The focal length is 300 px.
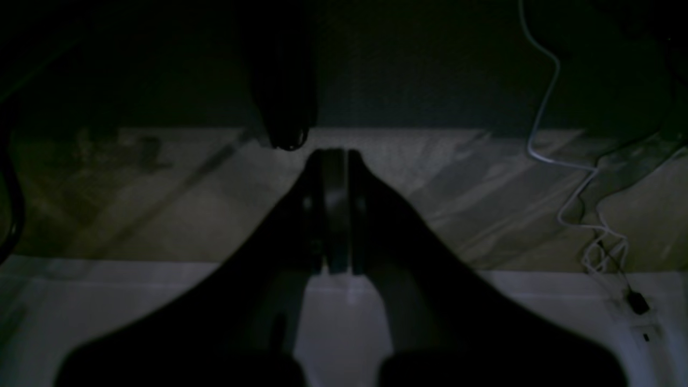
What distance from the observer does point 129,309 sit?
1.05 meters

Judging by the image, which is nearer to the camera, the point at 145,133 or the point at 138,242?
the point at 145,133

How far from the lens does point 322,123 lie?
0.67m

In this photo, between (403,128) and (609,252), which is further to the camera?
(609,252)

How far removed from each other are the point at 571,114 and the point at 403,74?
0.38 metres

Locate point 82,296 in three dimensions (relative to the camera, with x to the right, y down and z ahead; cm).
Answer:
(-95.1, 37.3, 105.7)

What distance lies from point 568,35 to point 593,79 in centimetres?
12.1

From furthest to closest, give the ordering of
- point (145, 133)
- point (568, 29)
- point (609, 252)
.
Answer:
point (609, 252), point (145, 133), point (568, 29)

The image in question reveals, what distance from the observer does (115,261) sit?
1121mm

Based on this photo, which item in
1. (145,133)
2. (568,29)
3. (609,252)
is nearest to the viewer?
(568,29)

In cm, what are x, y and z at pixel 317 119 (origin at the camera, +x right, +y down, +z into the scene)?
(-5.8, -16.6, 65.7)

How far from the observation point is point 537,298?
1037 mm

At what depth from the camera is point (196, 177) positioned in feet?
2.62

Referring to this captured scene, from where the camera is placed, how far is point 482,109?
0.63 metres

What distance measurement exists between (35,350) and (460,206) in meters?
1.44

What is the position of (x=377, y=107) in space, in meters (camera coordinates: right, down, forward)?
(0.070, -0.185, 0.630)

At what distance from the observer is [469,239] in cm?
94.9

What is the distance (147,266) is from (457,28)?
1.27 metres

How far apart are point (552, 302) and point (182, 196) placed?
126.8 centimetres

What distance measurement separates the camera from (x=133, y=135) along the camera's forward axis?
0.71 meters

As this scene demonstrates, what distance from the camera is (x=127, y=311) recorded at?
104.3 cm

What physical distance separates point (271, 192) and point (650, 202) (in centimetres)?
105.5

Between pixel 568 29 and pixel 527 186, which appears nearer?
pixel 568 29
